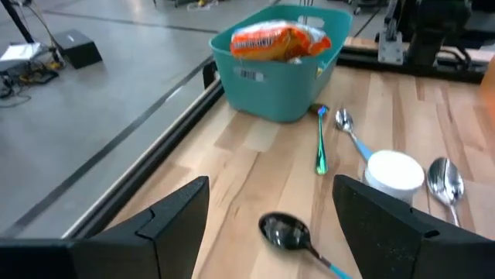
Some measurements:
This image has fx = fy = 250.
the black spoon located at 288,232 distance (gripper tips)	18.6 cm
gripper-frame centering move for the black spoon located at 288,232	3.1 cm to the right, 13.1 cm down
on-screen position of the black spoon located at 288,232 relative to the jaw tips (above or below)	below
